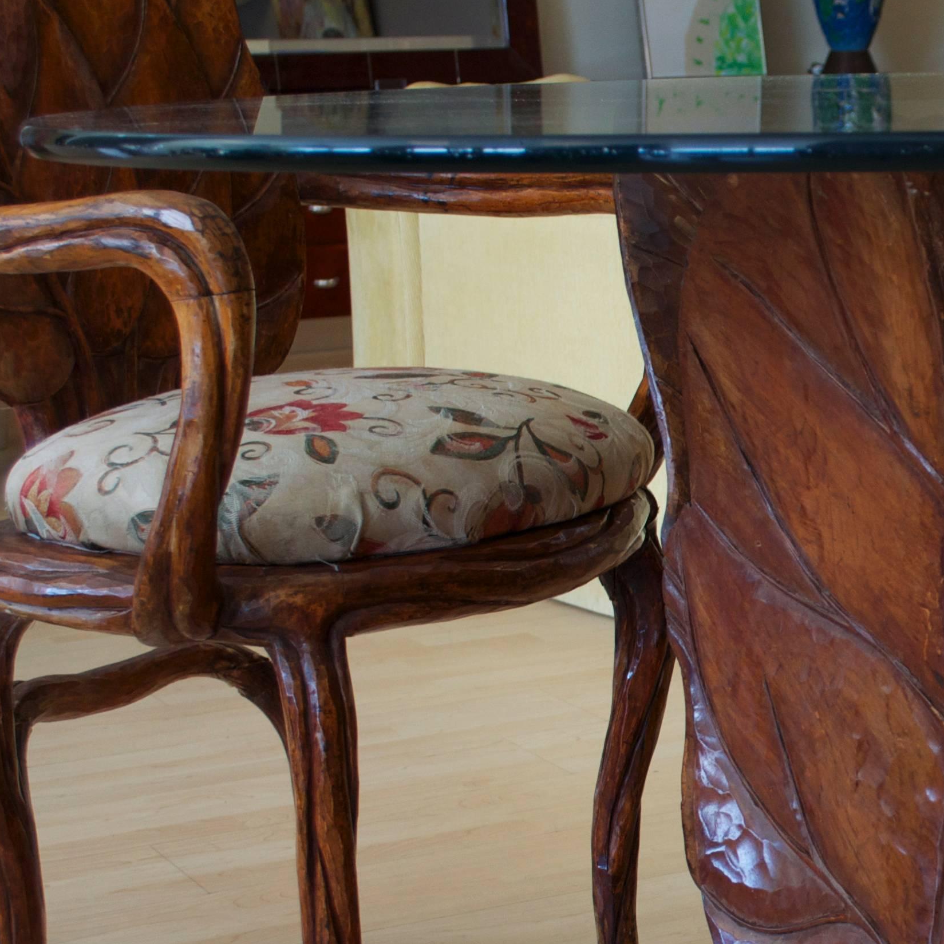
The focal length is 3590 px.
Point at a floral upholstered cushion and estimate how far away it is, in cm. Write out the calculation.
Position in the image: (343, 466)
Edge pixels: (4, 489), (654, 449)
Size in pixels = sqrt((654 - 4)^2 + (489 - 449)^2) = 651 px
Actual size: about 46.0 cm
Depth = focal length * actual size / size in pixels = 3590 * 46.0 / 651 = 253.7 cm
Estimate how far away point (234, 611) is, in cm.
245.7
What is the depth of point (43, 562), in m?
2.526
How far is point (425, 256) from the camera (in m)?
4.805
